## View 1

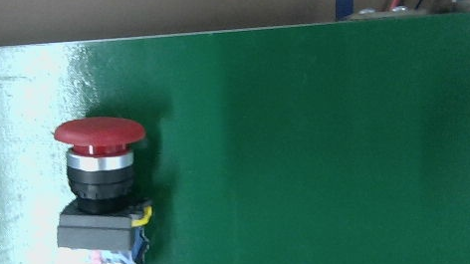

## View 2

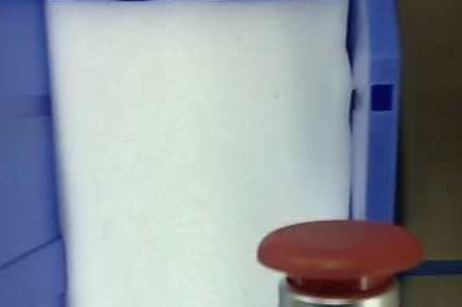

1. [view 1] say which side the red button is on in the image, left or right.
Left.
